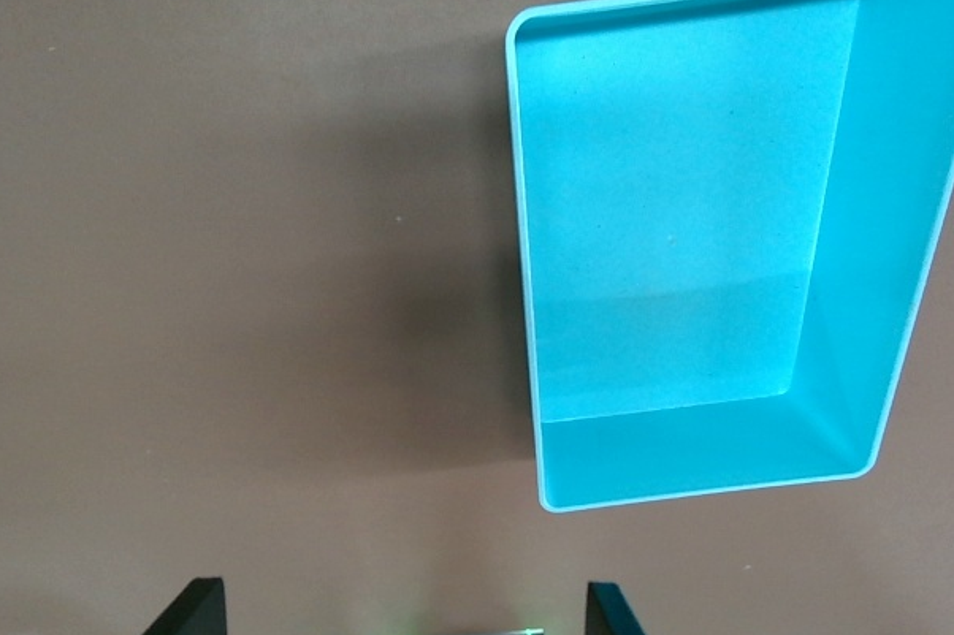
How far away from the viewer does the turquoise bin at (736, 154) sit? Answer in inches. Number only. Answer: 16.5
Which way is the turquoise bin from the gripper, left or right? Answer: right
